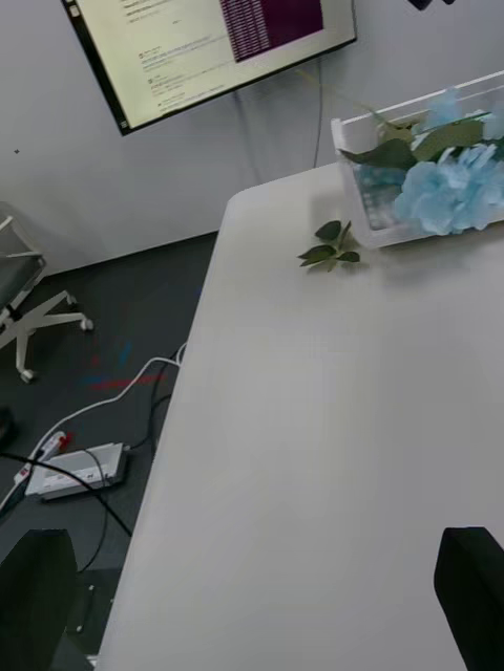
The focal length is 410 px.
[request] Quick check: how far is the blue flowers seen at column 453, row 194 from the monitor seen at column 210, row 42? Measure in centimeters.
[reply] 157.3 cm.
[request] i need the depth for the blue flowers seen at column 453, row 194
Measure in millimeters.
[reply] 447 mm.
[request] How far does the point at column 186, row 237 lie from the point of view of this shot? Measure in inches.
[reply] 100.5 in.
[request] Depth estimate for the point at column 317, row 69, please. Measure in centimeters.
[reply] 189.7 cm.
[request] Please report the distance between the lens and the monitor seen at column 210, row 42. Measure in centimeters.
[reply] 160.2 cm.
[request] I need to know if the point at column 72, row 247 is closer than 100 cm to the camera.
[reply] No.
